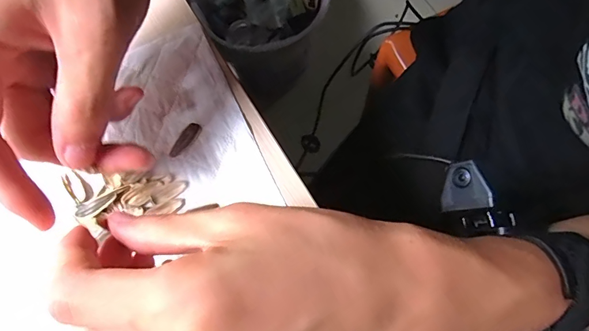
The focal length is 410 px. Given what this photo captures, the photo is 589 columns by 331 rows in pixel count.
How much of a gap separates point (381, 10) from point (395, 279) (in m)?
0.795

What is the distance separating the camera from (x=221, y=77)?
0.771ft

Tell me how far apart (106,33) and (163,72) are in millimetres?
87

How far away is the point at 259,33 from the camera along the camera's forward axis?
86.0 cm

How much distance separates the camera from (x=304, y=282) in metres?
0.136

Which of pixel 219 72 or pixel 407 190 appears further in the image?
pixel 407 190

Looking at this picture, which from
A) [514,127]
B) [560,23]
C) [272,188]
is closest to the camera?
[272,188]

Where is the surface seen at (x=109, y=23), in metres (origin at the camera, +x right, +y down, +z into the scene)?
(-0.068, -0.052, 0.150)

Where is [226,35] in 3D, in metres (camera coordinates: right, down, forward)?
(-0.135, -0.257, 0.801)

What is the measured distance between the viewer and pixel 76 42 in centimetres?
15.0

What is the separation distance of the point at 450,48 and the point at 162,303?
0.372m

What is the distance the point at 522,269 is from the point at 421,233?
0.165 feet

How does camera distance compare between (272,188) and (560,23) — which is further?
(560,23)

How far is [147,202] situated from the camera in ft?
0.708

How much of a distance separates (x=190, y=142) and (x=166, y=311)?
0.394 ft

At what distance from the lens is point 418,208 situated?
0.393 m

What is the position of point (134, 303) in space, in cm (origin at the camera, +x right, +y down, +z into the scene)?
(-4.8, 4.2, 12.3)

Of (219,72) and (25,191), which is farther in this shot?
(219,72)

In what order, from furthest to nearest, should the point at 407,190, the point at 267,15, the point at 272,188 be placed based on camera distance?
the point at 267,15 > the point at 407,190 > the point at 272,188

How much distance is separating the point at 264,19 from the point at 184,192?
67.1cm

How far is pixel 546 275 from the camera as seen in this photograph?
182mm

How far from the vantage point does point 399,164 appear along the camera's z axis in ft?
1.307

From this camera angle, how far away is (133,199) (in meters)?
0.215
